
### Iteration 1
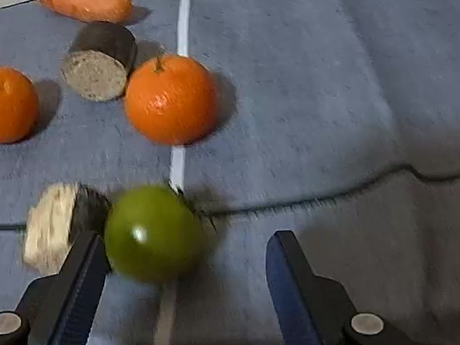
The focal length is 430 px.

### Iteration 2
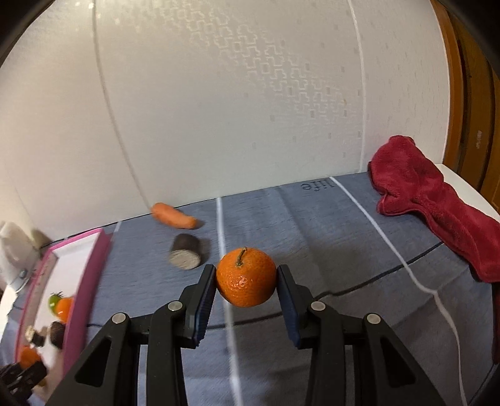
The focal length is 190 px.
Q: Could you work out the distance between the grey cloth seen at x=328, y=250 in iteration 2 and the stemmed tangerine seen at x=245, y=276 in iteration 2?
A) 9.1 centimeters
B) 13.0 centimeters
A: B) 13.0 centimeters
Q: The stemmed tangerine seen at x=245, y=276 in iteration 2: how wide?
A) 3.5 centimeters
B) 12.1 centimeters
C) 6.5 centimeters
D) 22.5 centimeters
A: A) 3.5 centimeters
